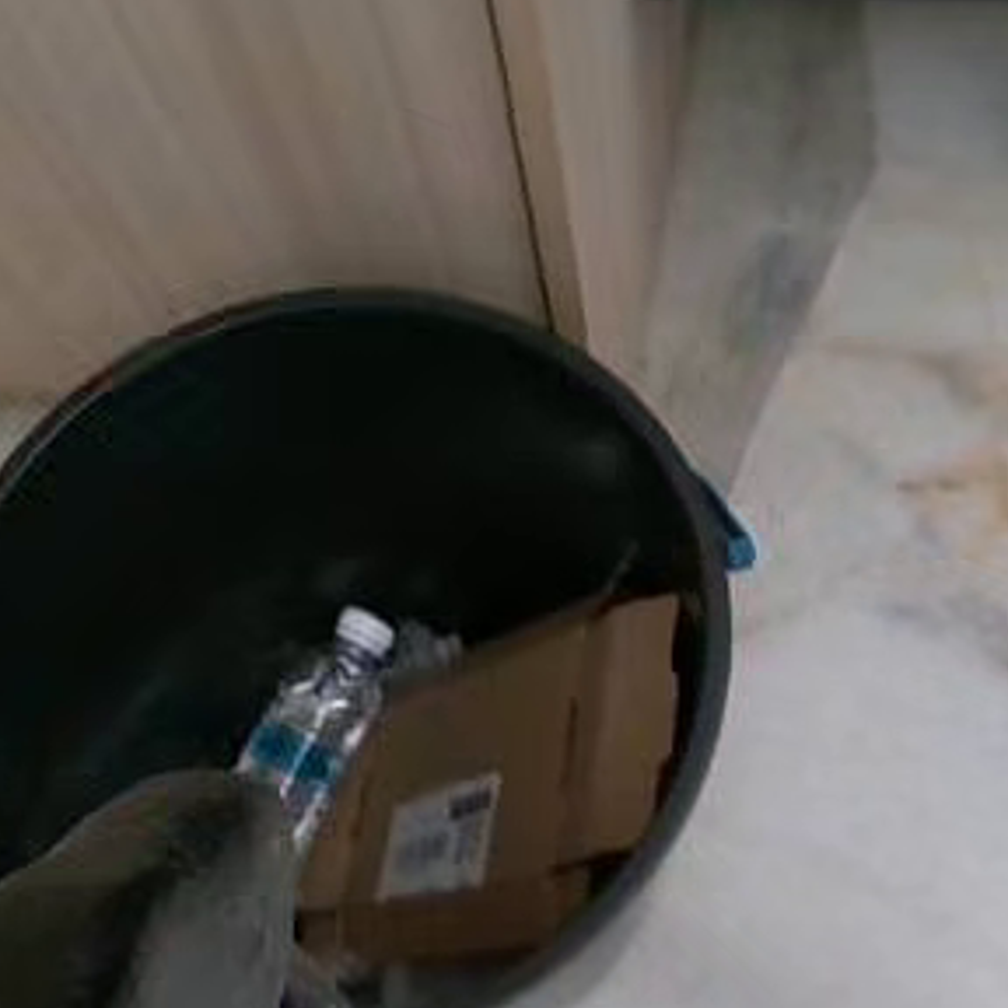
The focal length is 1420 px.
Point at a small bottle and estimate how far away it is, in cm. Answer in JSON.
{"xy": [316, 726], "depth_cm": 70.8}
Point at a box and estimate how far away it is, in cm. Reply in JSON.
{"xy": [509, 764], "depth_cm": 60.5}
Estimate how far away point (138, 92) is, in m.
0.528
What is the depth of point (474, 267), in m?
0.595
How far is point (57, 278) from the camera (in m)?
0.651
